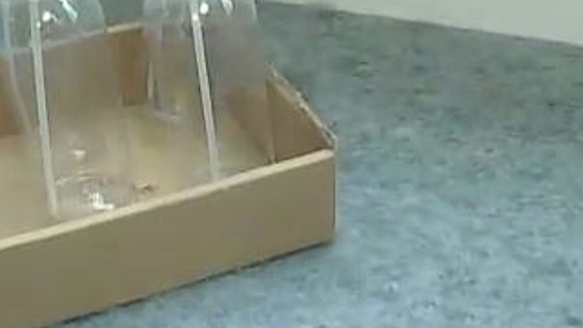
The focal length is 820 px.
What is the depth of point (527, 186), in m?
0.337
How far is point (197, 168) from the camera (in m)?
0.342
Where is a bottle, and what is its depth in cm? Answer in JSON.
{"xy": [201, 30], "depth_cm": 28.7}
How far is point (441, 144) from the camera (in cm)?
36.5
